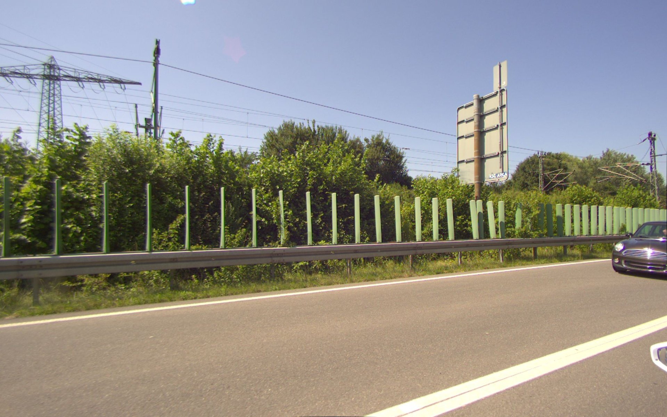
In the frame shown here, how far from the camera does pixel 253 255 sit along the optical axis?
703 cm

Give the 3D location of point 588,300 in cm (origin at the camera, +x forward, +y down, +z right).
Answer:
(601, 151, 444)

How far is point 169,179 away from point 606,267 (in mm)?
12461

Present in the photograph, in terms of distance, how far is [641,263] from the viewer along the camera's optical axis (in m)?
9.54

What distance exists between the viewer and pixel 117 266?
5.82 meters

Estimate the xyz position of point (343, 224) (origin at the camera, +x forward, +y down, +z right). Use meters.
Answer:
(11.77, 0.44, 0.26)

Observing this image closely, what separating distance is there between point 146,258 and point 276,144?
38.7m

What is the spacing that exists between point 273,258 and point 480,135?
9937 millimetres

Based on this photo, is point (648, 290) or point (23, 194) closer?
point (648, 290)

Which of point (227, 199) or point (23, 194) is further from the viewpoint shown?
point (227, 199)

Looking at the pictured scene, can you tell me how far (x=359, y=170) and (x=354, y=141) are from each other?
3887 cm

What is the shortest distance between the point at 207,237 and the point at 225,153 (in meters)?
2.78

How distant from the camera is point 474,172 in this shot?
43.2 ft

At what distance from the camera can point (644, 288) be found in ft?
23.5

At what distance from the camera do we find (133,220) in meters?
8.32

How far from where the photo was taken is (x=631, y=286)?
7.17 metres

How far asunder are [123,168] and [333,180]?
5981 millimetres

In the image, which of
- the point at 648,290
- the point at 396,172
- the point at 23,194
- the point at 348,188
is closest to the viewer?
the point at 648,290

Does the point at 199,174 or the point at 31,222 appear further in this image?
the point at 199,174

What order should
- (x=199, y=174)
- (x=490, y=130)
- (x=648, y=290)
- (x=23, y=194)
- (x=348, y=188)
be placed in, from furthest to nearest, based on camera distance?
(x=490, y=130) → (x=348, y=188) → (x=199, y=174) → (x=23, y=194) → (x=648, y=290)

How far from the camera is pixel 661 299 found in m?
6.10

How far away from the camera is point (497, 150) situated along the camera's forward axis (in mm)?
12453

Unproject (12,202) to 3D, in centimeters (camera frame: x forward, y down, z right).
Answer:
(709, -18, -671)
